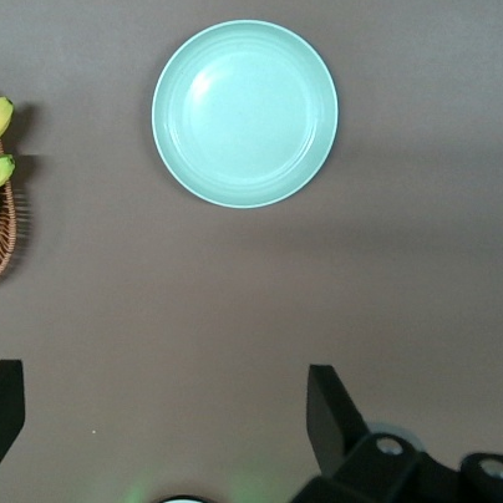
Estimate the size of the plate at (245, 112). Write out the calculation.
Real size: about 20.0 cm
Edges: (244, 20), (244, 208)
Size in the image = 208 - 20 = 188 px
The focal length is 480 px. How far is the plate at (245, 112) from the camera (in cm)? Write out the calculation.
Distance = focal length * real size / size in the image = 480 * 20.0 / 188 = 51.1 cm
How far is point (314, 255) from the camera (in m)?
0.576
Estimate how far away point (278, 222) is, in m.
0.568
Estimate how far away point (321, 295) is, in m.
0.588
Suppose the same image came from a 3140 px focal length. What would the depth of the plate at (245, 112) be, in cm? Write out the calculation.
Distance = focal length * real size / size in the image = 3140 * 20.0 / 188 = 334.0 cm
